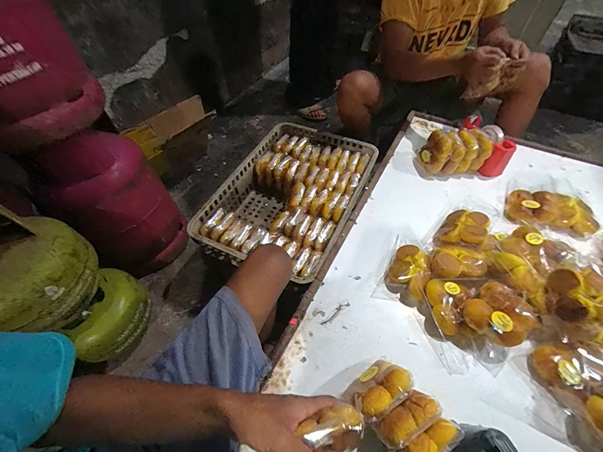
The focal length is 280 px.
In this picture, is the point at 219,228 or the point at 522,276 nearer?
the point at 522,276

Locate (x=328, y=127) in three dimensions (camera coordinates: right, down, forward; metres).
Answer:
(0.145, -0.534, 1.506)

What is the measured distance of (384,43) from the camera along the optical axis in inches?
41.73

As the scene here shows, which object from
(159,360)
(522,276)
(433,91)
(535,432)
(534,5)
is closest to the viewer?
(159,360)

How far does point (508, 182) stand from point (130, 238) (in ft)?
4.09

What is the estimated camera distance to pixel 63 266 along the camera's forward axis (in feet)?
1.89

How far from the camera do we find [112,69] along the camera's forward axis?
109.7cm

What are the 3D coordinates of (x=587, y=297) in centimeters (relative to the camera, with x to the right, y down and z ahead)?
(54.0, 13.5, 52.4)

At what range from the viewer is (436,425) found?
0.44 metres

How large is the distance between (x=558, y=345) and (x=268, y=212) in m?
0.84

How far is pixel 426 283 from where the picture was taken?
2.084 ft

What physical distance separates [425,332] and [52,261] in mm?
797

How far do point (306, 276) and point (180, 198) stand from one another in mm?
837

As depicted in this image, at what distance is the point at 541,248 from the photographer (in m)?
0.65

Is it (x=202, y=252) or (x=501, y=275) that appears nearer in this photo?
(x=501, y=275)

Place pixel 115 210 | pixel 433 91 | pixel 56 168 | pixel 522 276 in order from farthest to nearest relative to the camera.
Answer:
pixel 433 91, pixel 115 210, pixel 56 168, pixel 522 276

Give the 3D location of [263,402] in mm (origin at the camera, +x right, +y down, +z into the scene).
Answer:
(-44, 207, 325)

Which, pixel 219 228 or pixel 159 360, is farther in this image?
pixel 219 228

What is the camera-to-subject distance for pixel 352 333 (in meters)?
0.61

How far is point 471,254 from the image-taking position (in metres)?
0.67

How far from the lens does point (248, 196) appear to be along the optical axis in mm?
1066

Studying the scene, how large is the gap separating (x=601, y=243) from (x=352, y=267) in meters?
0.64

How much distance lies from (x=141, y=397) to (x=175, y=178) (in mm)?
1174
